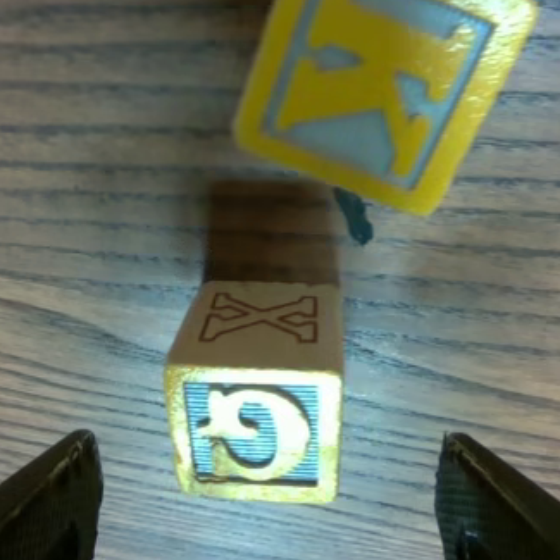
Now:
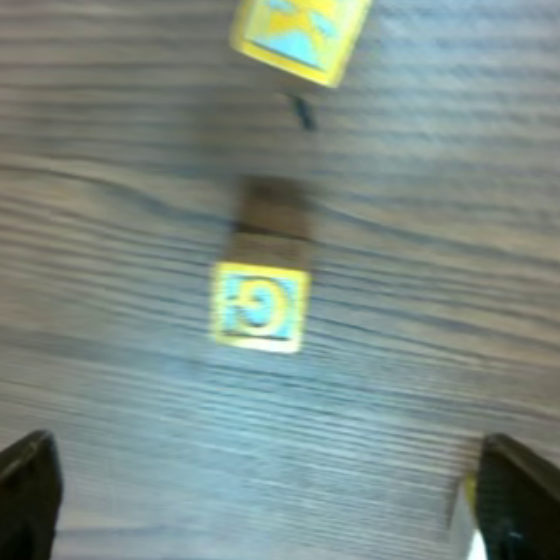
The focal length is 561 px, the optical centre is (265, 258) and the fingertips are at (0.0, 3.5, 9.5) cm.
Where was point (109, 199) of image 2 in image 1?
[35, 329]
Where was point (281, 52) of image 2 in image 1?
[328, 151]
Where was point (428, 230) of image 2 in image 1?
[550, 391]
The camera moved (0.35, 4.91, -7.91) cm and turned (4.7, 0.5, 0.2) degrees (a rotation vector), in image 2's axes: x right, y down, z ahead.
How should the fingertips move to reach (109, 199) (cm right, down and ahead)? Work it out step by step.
Match in image 1: (35, 329)
Lens distortion: small
Corrected for the turn = (35, 329) rotated by (-4.7, -0.5, -0.2) degrees = (26, 378)
Disparity in y = 378 - 199 = 179 px
Pixels from centre = 378 - 258 = 120 px
Depth = (focal length * move down - pixels from centre * move ahead) / disparity = (561 * 4.91 - 120 * (-7.91)) / 179 = (2754.51 - (-949.2)) / 179 = 3703.71 / 179 = 20.7 cm
Right of the camera = (x - centre x) * depth / focal length = (109 - 265) * 20.7 / 561 = -5.8 cm
Down from the camera = (y - centre y) * depth / focal length = (199 - 258) * 20.7 / 561 = -2.2 cm
From the fingertips = (right, down, depth) - fingertips = (-5.8, -2.2, 20.7) - (0.0, 3.5, 9.5) = (-5.8, -5.7, 11.2) cm
If I closed now, would that point be between the fingertips? no
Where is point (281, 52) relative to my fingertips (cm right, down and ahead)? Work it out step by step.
Match in image 1: (328, 151)
Lens distortion: small
Corrected for the turn = (328, 151) rotated by (-4.7, -0.5, -0.2) degrees = (322, 198)
Disparity in y = 198 - 52 = 146 px
Pixels from centre = 198 - 258 = -60 px
Depth = (focal length * move down - pixels from centre * move ahead) / disparity = (561 * 4.91 - (-60) * (-7.91)) / 146 = (2754.51 - 474.6) / 146 = 2279.91 / 146 = 15.6 cm
Right of the camera = (x - centre x) * depth / focal length = (281 - 265) * 15.6 / 561 = 0.4 cm
Down from the camera = (y - centre y) * depth / focal length = (52 - 258) * 15.6 / 561 = -5.7 cm
From the fingertips = (right, down, depth) - fingertips = (0.4, -5.7, 15.6) - (0.0, 3.5, 9.5) = (0.4, -9.2, 6.1) cm
If I closed now, would that point be between the fingertips? no
